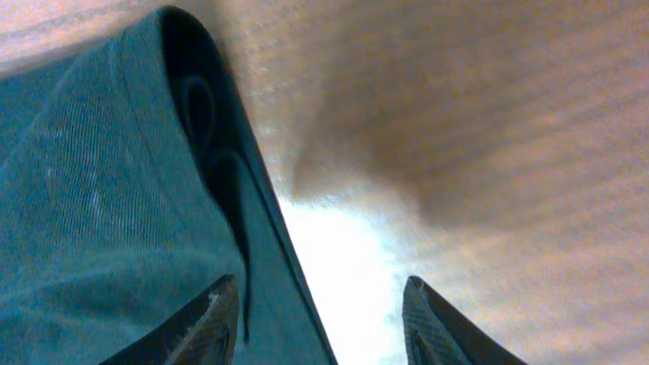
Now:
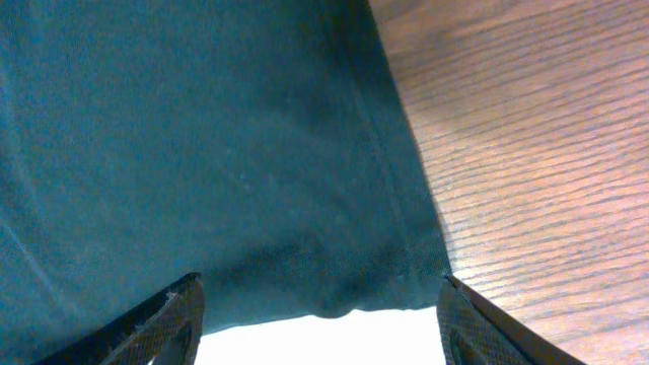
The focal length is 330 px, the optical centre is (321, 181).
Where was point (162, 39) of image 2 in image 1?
out of view
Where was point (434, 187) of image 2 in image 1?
out of view
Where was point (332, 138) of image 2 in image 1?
out of view
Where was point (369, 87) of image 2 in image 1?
out of view
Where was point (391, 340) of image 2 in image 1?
out of view
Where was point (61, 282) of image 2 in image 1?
out of view
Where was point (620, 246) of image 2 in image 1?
out of view
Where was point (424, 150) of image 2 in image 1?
out of view
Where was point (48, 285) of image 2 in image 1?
out of view
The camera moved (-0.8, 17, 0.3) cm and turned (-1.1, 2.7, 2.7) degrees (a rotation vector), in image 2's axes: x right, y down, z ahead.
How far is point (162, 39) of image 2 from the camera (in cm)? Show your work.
In image 1: out of view, so can't triangulate
Depth by eye ≈ 15.6 cm
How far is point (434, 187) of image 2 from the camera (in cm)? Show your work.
In image 1: out of view, so can't triangulate
Depth by eye ≈ 15.9 cm
